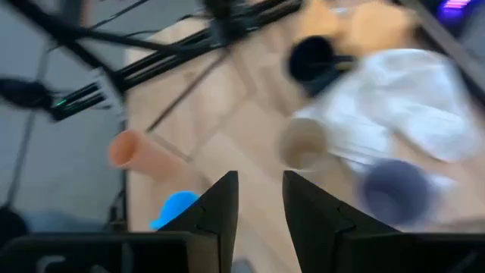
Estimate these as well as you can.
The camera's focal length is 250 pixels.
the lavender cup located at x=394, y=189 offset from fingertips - 18.7cm right, then 11.6cm down, then 17.7cm forward
